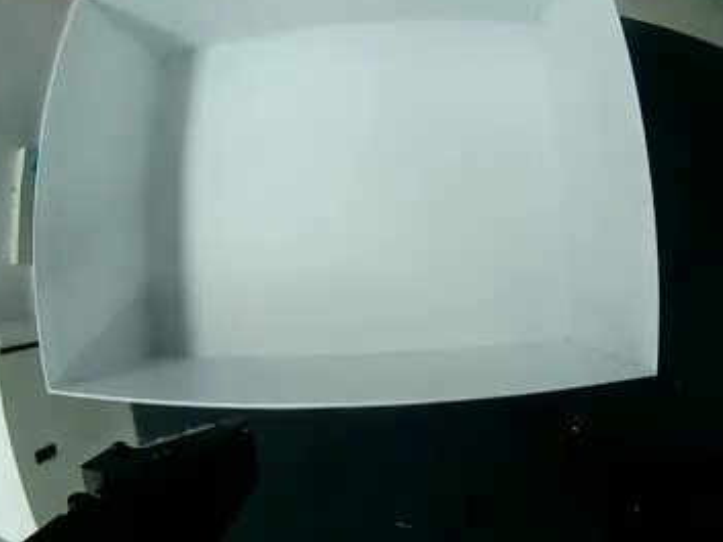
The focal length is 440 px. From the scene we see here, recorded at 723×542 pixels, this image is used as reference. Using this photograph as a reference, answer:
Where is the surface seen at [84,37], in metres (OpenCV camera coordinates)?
(-0.226, -0.184, 0.256)

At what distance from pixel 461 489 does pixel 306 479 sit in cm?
13.8

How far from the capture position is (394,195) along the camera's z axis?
343 mm

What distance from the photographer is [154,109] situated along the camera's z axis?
0.368 meters

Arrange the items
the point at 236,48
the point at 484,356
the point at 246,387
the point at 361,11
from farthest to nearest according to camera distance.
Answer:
1. the point at 236,48
2. the point at 361,11
3. the point at 484,356
4. the point at 246,387

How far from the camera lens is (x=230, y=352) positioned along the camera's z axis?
0.358 meters

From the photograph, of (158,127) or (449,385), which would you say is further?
(158,127)

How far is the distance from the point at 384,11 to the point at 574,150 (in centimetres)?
19.9

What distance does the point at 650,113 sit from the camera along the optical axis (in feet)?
1.059

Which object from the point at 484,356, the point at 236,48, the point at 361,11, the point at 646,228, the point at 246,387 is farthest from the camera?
the point at 236,48

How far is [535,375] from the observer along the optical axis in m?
0.224

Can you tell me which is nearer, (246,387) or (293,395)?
(293,395)

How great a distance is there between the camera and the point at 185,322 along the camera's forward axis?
36.2 centimetres

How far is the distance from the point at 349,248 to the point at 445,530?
26.8cm

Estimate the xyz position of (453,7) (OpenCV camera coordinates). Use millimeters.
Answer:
(73, -228, 316)

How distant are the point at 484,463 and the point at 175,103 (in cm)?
43.2

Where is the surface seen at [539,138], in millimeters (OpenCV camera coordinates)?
(148, -114, 331)

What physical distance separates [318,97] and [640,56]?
1.036 ft

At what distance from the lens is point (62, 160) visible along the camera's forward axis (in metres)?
0.255

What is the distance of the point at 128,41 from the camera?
31.4 centimetres

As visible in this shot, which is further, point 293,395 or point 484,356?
point 484,356

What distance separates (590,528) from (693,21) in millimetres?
1651

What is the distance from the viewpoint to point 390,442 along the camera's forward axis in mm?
344
